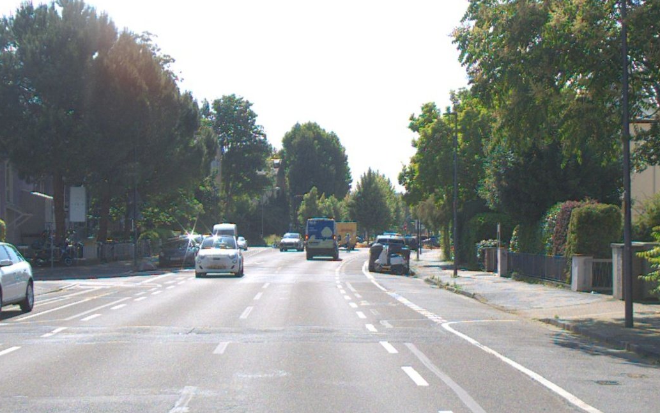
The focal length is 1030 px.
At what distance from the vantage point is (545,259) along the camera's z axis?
3283 cm

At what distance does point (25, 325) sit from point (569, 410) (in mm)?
11014

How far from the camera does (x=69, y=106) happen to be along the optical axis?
50156mm

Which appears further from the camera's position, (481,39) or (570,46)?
(481,39)

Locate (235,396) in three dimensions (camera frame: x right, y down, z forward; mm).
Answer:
(-879, 1672, 9515)

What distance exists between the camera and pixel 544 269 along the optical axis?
32.7 m

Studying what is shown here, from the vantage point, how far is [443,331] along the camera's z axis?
16.6 meters

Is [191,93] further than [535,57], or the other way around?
[191,93]

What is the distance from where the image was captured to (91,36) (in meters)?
49.5

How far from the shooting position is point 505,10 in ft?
69.0

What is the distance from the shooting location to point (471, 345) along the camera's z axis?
47.7 ft

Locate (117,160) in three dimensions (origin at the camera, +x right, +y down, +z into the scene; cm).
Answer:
(-1001, -207, 4862)

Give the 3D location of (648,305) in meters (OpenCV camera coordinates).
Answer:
(7.08, 2.10, 22.99)

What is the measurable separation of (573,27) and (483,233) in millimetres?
31195

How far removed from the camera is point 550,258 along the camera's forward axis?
1270 inches

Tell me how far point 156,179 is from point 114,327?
4032 cm

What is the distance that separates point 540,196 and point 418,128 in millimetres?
19958

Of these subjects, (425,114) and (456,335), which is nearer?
(456,335)

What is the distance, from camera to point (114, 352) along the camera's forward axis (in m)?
13.0

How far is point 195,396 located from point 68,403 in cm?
117

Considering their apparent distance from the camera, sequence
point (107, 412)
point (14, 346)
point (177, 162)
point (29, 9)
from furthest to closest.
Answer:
point (177, 162) → point (29, 9) → point (14, 346) → point (107, 412)

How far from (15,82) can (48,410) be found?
4084cm

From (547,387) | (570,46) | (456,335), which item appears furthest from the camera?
(570,46)
